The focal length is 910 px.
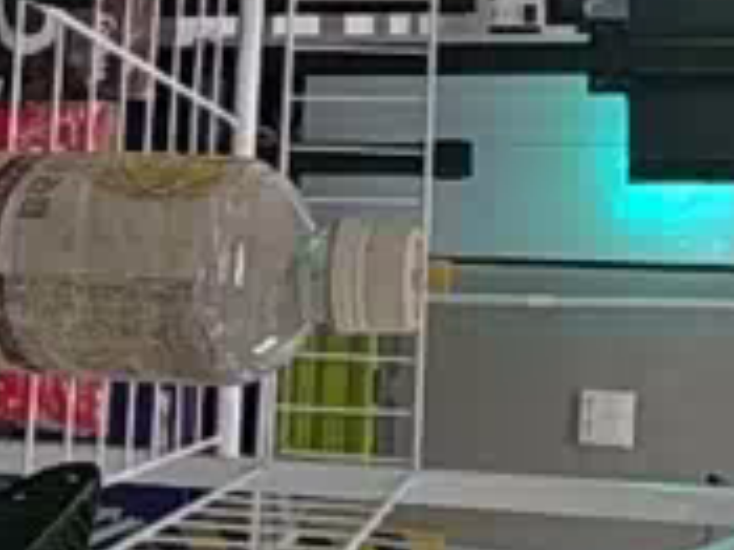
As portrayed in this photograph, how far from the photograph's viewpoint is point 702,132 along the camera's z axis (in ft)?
4.528

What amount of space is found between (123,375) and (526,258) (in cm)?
193.7

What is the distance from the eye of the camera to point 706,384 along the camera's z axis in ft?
6.478

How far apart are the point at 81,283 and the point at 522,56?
122.7cm

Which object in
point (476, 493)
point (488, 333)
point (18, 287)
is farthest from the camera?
point (488, 333)

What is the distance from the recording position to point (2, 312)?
0.796 feet

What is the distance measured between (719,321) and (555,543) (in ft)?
2.024

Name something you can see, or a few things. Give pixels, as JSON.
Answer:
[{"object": "clear bottle", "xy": [161, 270]}]

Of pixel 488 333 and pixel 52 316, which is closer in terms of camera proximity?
pixel 52 316

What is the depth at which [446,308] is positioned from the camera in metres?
2.126

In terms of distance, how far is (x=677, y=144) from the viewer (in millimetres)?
1401

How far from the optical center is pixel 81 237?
236mm

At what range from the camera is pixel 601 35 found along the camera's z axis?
1342 mm

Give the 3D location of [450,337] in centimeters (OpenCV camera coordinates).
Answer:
(20.1, 14.5, 212.3)

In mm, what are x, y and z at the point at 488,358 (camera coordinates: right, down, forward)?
(286, 193, 2099)

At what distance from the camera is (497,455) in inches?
82.04

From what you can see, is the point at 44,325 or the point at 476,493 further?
the point at 476,493

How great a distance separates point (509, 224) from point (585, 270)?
209 mm
